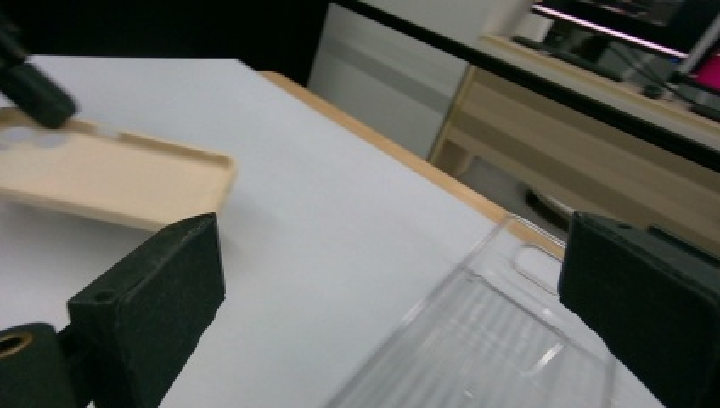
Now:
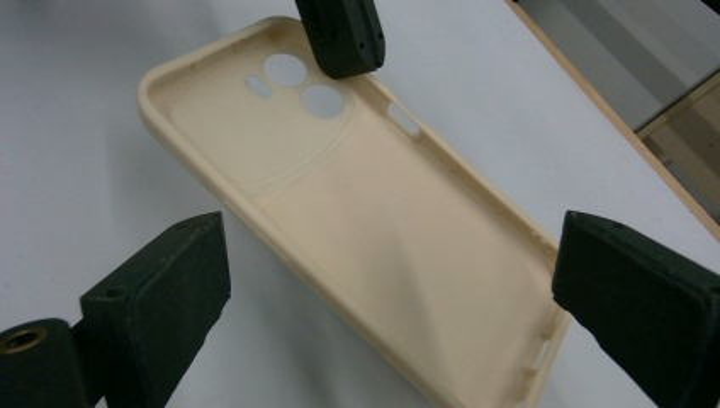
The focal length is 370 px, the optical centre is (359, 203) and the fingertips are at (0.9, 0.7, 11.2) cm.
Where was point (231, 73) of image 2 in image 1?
out of view
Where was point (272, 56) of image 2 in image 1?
[7, 130]
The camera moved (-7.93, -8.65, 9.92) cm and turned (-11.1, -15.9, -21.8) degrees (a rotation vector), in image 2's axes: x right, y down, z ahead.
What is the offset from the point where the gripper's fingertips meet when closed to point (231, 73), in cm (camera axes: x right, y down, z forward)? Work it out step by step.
Match in image 1: out of view, so can't triangulate
Depth by eye ≈ 14.6 cm
Right of the camera = (x - centre x) · depth / focal length = (231 - 359) · 14.6 / 370 = -5.1 cm
Down from the camera = (y - centre y) · depth / focal length = (73 - 203) · 14.6 / 370 = -5.1 cm
Offset = (right, down, depth) - fingertips = (-5.1, -5.1, 14.6) - (0.9, 0.7, 11.2) = (-6.0, -5.8, 3.4) cm
Between the fingers? no
